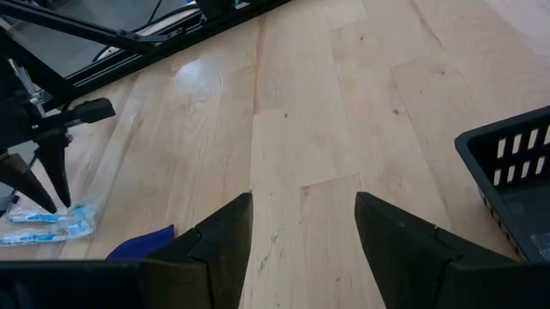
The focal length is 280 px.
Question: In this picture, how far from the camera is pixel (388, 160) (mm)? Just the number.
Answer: 205

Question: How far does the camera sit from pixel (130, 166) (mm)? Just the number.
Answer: 341

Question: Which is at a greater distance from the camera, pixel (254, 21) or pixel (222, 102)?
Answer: pixel (254, 21)

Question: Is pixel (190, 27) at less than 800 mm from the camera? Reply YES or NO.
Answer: YES

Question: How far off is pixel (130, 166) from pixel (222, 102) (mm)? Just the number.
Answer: 138

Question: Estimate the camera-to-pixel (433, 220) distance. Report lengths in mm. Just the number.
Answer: 171

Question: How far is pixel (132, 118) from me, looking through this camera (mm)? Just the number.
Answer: 408

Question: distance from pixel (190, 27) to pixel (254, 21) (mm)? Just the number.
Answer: 117

